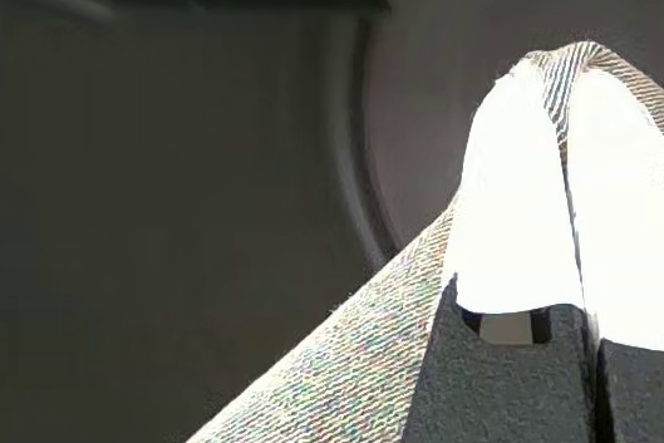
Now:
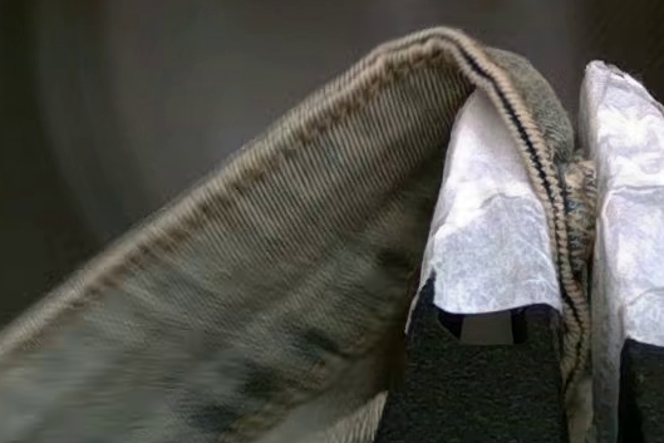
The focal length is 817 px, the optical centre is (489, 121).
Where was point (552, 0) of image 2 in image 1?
out of view
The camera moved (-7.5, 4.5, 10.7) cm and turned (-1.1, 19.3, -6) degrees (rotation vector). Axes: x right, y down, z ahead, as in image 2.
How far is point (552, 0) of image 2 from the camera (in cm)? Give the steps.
In image 1: out of view, so can't triangulate
Depth by eye ≈ 65.2 cm
